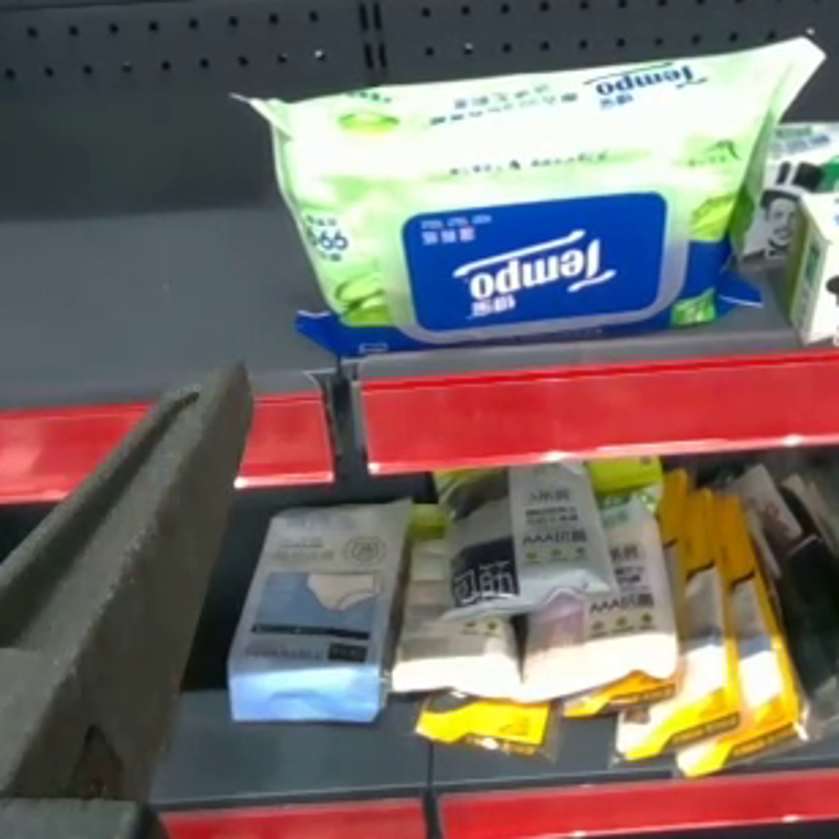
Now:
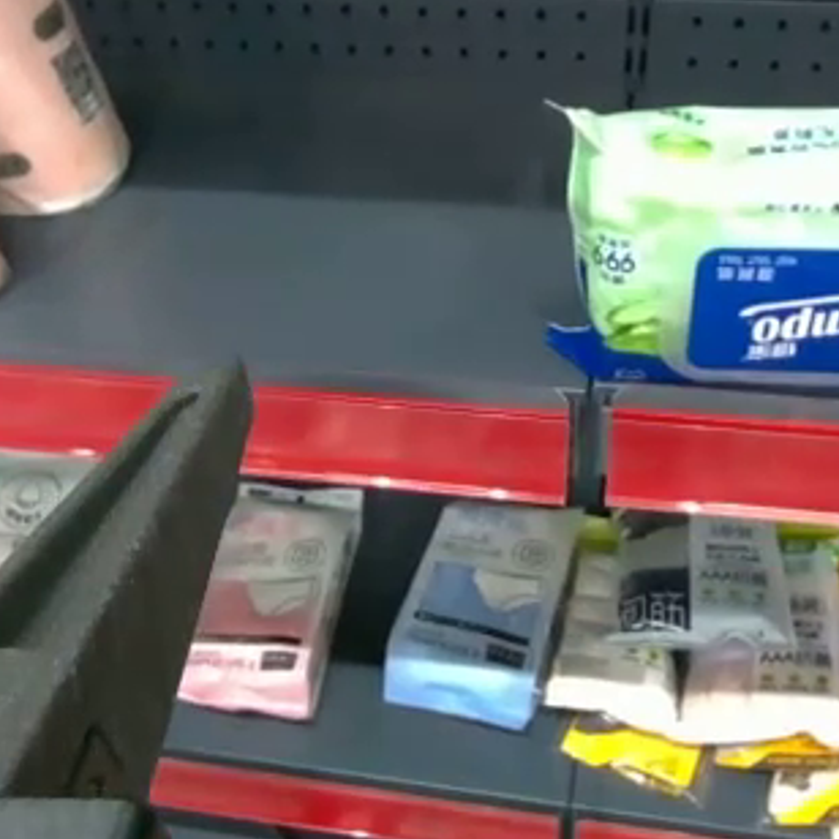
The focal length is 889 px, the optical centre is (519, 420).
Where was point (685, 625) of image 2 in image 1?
[513, 590]
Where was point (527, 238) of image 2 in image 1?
[264, 235]
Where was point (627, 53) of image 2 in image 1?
[366, 48]
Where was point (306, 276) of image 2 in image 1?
[50, 297]
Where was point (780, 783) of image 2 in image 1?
[624, 722]
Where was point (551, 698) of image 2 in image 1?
[398, 685]
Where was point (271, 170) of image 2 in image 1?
[7, 198]
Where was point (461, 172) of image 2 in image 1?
[206, 179]
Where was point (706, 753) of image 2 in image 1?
[554, 707]
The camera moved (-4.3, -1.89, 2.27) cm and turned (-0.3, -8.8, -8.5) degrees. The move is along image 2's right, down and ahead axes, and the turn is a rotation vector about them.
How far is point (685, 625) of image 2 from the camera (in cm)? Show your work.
Match in image 1: (513, 590)
Lens distortion: small
Corrected for the turn = (513, 590) rotated by (0.3, 8.8, 8.5) degrees = (625, 594)
Disparity in x = 625 - 685 = -60 px
Pixels from centre = 625 - 519 = 106 px
Depth = (focal length × move right - pixels from centre × move ahead) / disparity = (889 × (-4.3) - 106 × 2.27) / (-60) = (-3822.7 - 240.62) / (-60) = -4063.32 / (-60) = 67.7 cm
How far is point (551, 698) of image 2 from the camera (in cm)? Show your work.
Match in image 1: (398, 685)
Lens distortion: small
Corrected for the turn = (398, 685) rotated by (0.3, 8.8, 8.5) degrees = (498, 666)
Disparity in x = 498 - 551 = -53 px
Pixels from centre = 498 - 519 = -21 px
Depth = (focal length × move right - pixels from centre × move ahead) / disparity = (889 × (-4.3) - (-21) × 2.27) / (-53) = (-3822.7 - (-47.67)) / (-53) = -3775.03 / (-53) = 71.2 cm
